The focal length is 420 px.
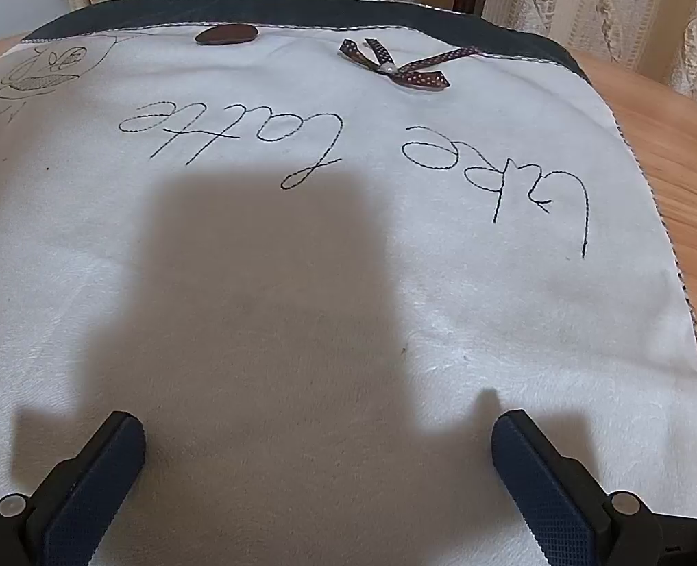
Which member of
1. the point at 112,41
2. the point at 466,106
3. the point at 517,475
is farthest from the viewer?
the point at 112,41

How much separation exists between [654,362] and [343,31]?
29.6 cm

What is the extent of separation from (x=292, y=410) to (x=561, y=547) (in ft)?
0.260

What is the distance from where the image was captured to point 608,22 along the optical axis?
44.5cm

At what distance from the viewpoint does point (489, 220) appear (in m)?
0.165

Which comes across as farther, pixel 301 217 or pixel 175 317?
pixel 301 217

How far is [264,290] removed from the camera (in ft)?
0.456

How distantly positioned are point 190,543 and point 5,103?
35.7 centimetres

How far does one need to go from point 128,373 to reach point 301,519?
0.069 meters

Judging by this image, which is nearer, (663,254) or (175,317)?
(175,317)

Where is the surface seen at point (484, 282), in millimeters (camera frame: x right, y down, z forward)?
(49, 0, 145)

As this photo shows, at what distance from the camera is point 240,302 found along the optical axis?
13.6 centimetres

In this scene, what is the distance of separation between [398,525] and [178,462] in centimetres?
6.2

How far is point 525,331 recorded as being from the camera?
0.134 meters

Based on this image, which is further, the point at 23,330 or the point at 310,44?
the point at 310,44

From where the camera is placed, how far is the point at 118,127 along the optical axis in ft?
0.662

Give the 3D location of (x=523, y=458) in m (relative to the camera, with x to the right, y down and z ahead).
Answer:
(0.043, 0.042, 0.090)

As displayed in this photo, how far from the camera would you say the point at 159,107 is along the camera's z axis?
21.4cm

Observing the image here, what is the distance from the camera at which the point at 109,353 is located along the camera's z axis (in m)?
0.120

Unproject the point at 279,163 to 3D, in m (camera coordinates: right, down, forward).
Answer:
(-0.030, -0.053, 0.181)

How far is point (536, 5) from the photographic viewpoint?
400 mm

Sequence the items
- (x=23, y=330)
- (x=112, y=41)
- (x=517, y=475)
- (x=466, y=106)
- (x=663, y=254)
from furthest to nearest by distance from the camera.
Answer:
(x=112, y=41) → (x=466, y=106) → (x=663, y=254) → (x=23, y=330) → (x=517, y=475)

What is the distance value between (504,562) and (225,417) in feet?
0.289
